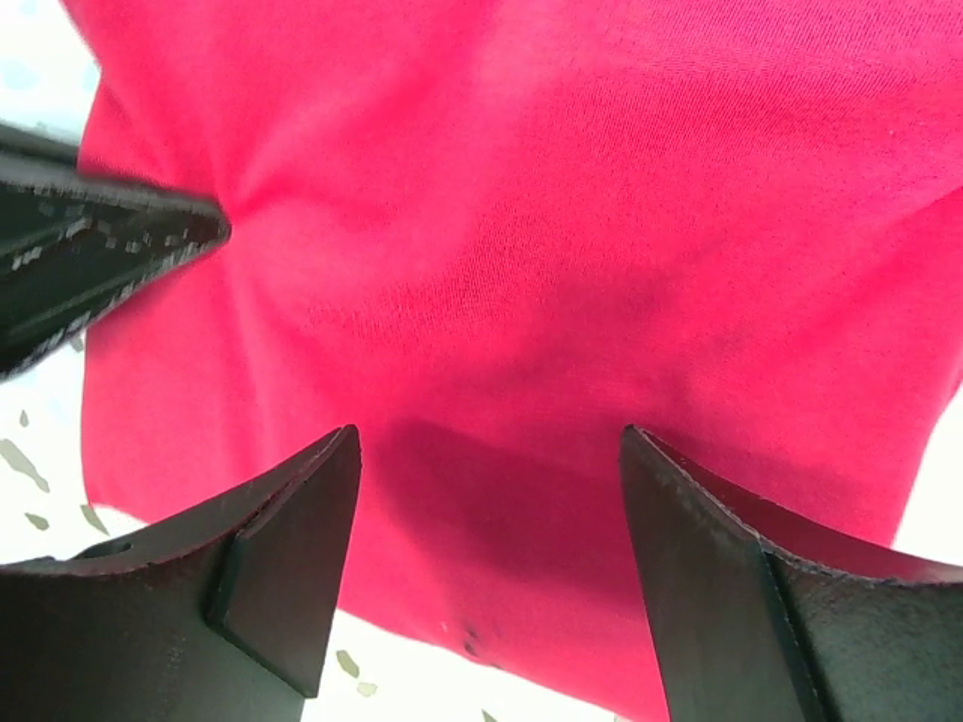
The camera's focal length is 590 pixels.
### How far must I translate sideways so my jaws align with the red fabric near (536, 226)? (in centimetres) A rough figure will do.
My estimate is 1 cm right.

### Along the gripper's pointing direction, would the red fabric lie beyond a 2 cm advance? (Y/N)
Y

